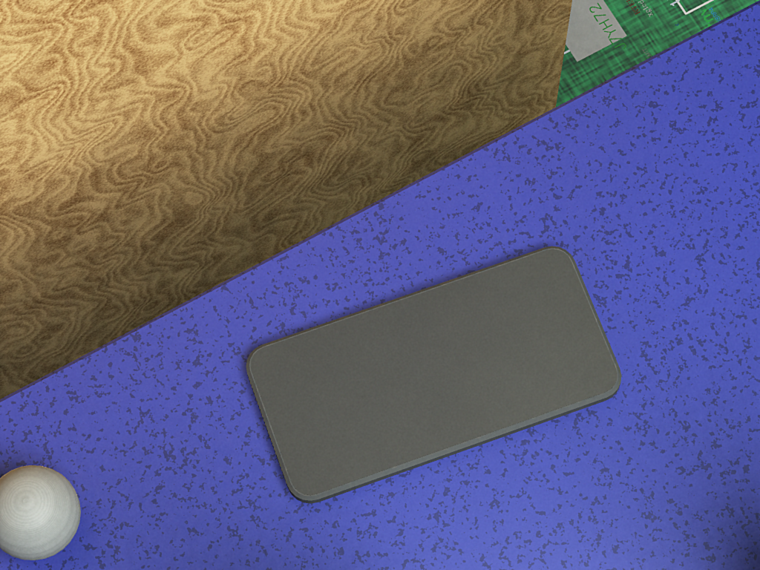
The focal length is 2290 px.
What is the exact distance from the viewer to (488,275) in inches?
39.70

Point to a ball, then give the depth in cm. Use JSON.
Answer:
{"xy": [36, 512], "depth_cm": 94.2}

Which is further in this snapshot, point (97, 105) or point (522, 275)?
point (97, 105)

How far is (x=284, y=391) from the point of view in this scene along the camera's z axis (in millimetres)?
991

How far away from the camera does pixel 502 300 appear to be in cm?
100.4

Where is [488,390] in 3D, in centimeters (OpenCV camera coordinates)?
(4.7, 4.5, 99.1)

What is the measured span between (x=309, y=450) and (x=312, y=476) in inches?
0.46

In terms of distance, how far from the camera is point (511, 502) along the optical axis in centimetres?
98.2

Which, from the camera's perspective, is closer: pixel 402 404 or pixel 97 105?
pixel 402 404

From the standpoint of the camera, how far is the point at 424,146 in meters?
1.543

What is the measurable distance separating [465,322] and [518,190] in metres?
0.071

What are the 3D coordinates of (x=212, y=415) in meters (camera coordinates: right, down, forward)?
(-0.073, 0.057, 0.996)

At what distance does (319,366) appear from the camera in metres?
0.995

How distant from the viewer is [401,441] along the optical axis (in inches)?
38.70

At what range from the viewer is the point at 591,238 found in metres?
1.023

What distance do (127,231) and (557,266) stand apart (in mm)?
460
